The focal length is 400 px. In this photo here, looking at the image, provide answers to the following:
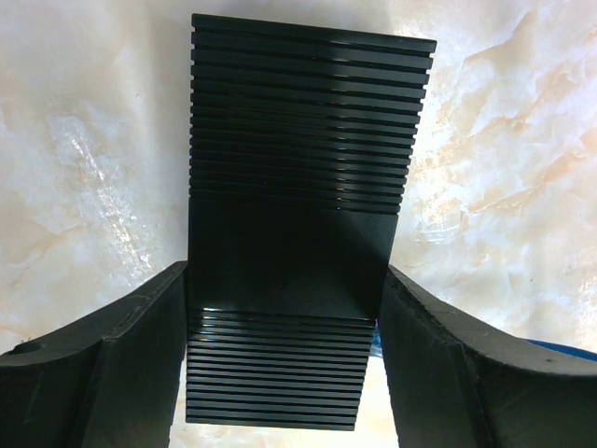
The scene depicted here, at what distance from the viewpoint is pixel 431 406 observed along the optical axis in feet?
0.313

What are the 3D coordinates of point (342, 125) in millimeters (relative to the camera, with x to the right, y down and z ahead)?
(12, -28, 114)

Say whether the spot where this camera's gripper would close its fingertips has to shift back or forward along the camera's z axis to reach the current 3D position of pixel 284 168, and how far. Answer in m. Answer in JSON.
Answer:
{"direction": "back", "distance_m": 0.032}

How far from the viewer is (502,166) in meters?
0.166

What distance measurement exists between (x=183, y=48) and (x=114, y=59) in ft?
0.076

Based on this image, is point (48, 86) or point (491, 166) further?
point (491, 166)

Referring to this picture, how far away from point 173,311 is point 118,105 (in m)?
0.073

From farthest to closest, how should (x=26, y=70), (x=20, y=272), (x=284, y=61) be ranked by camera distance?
(x=20, y=272) > (x=26, y=70) > (x=284, y=61)

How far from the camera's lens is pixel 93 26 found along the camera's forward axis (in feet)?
0.413

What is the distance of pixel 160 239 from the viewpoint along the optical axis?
15.6 centimetres

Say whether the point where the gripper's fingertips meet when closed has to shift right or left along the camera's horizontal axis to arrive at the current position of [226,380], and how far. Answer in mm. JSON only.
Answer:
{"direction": "left", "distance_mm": 20}

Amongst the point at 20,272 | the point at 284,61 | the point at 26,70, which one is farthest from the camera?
the point at 20,272

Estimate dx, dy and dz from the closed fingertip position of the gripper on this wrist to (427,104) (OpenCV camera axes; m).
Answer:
(0.054, -0.064, 0.003)

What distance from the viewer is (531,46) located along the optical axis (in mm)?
150

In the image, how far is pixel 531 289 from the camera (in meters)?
0.192

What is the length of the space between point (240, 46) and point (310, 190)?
0.145ft

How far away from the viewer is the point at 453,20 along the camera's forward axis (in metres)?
0.142

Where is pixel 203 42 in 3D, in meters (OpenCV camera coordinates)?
(-0.025, -0.047, 0.104)

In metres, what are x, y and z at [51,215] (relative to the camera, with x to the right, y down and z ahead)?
(-0.092, -0.003, 0.146)

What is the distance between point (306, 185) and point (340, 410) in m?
0.088

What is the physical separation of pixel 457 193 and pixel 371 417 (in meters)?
0.124

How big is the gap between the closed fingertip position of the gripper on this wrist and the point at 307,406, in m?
0.050

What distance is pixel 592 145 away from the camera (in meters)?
0.169

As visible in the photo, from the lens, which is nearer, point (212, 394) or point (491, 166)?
point (212, 394)

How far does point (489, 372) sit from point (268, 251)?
7.3 centimetres

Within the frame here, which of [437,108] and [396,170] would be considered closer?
[396,170]

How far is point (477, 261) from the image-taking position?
0.182 metres
